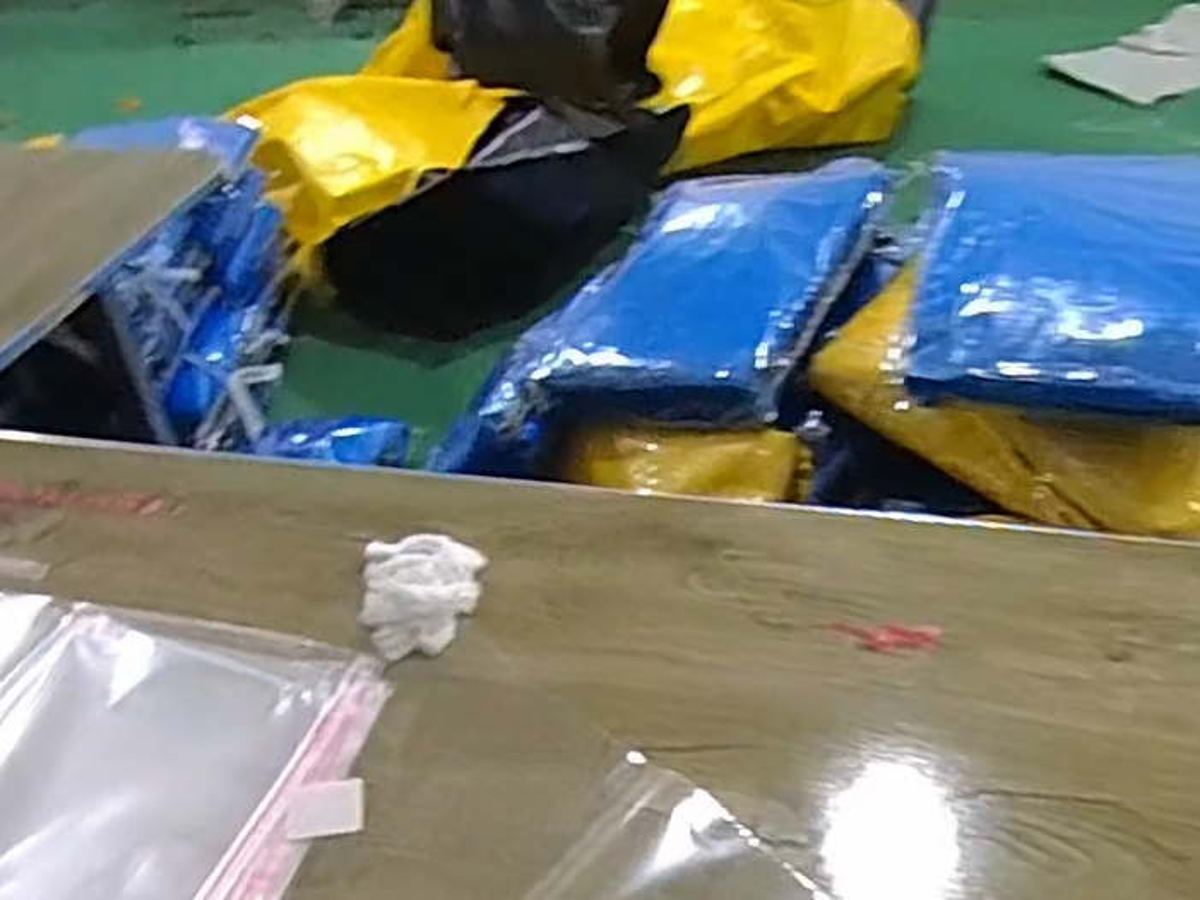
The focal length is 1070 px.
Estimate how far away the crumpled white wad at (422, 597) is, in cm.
66.4
